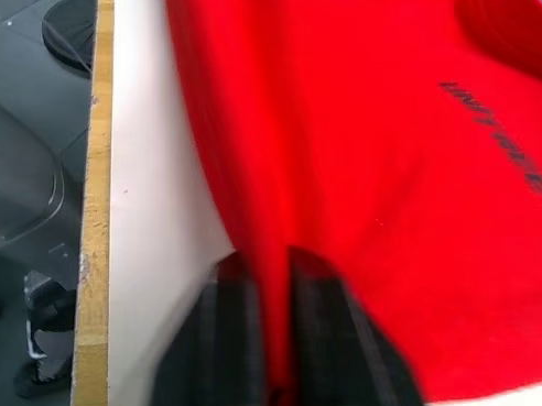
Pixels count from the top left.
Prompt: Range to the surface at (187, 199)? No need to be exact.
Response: around 117 mm

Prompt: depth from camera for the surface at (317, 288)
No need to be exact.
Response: around 75 mm

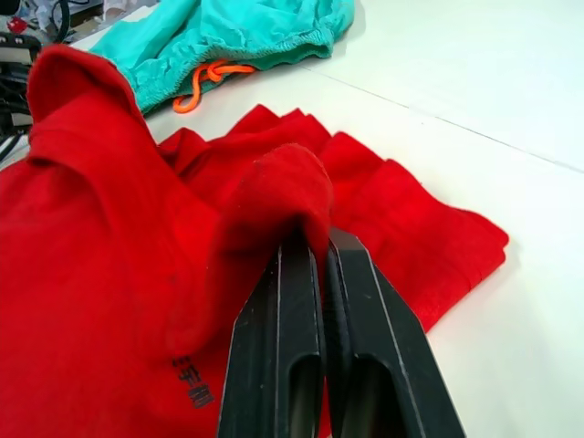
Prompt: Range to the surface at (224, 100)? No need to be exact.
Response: around 327 mm

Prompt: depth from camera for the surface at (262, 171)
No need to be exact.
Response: around 83 mm

